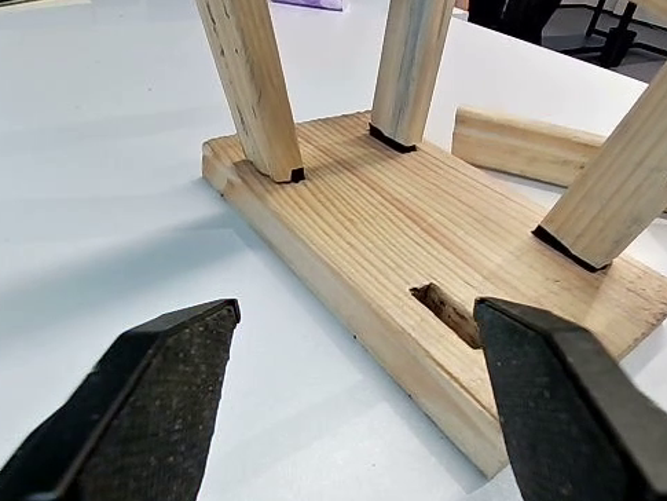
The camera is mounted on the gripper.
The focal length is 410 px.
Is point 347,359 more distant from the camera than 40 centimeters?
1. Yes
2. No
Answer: 2. No
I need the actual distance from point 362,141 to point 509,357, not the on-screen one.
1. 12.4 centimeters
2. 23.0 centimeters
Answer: 2. 23.0 centimeters
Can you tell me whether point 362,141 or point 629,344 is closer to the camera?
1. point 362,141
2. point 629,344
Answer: 2. point 629,344
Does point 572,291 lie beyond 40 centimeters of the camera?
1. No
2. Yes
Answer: 1. No
